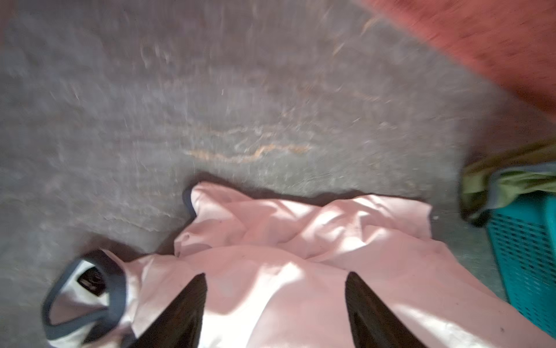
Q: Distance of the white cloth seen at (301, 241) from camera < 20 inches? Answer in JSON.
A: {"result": true}
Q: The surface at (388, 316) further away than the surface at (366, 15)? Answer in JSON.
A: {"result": false}
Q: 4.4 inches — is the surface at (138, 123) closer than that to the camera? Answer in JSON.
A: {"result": false}
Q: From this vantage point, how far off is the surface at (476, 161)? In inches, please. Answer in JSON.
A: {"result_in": 15.6}
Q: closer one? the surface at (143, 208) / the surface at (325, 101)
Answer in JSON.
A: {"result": "surface at (143, 208)"}
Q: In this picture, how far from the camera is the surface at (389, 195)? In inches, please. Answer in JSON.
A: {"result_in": 13.5}
